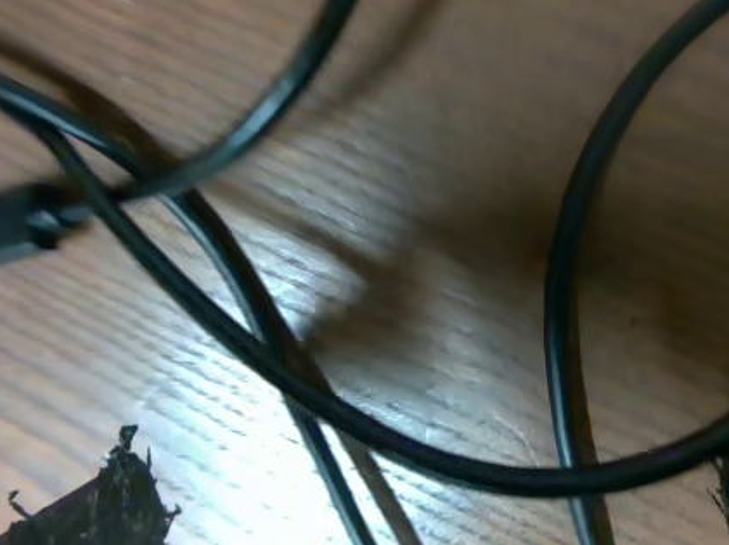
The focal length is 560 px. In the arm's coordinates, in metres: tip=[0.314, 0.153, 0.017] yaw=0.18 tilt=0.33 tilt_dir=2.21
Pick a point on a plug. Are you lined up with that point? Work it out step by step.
Plug: at (7, 225)
Going straight down, the gripper lands at: (441, 431)
Offset right in the picture ≈ -0.096 m
Offset up in the picture ≈ 0.044 m
Picture right, in the arm's axes = (cos(yaw), sin(yaw)) = (cos(0.18), sin(0.18)) = (0.984, 0.179)
Picture up, in the arm's axes = (-sin(yaw), cos(yaw)) = (-0.179, 0.984)
Move = offset right × picture right + offset up × picture up = -0.096 × (0.984, 0.179) + 0.044 × (-0.179, 0.984) = (-0.102, 0.026) m
Goal = tip + move = (0.314, 0.153) + (-0.102, 0.026) = (0.212, 0.179) m
Length of the move = √((-0.102)² + 0.026²) = 0.105 m
Lined up (within 0.02 m)? 0.105 ≥ 0.02, so no
